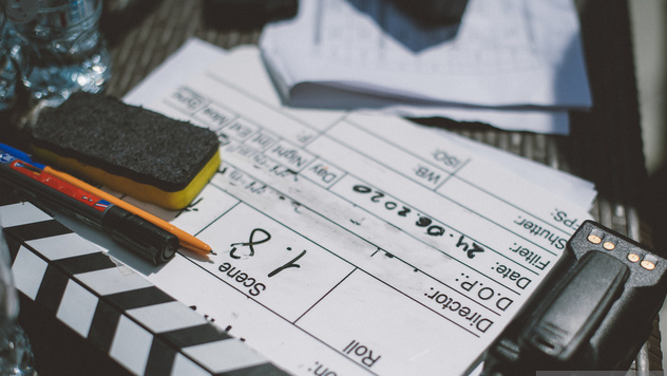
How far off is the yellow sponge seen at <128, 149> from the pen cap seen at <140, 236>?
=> 5.5 centimetres
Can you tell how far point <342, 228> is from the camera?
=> 48.3 centimetres
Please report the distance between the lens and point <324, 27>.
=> 61.0 centimetres
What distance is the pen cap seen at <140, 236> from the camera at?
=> 45.3 centimetres
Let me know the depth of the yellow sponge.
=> 47.7 centimetres
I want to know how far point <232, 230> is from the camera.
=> 47.7 centimetres
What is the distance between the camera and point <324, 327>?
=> 43.8 centimetres
